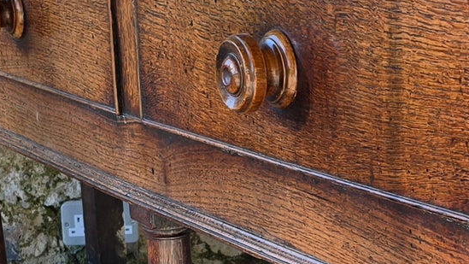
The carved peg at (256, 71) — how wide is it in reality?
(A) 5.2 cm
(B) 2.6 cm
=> A
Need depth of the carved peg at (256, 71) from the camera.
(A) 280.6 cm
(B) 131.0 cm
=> B
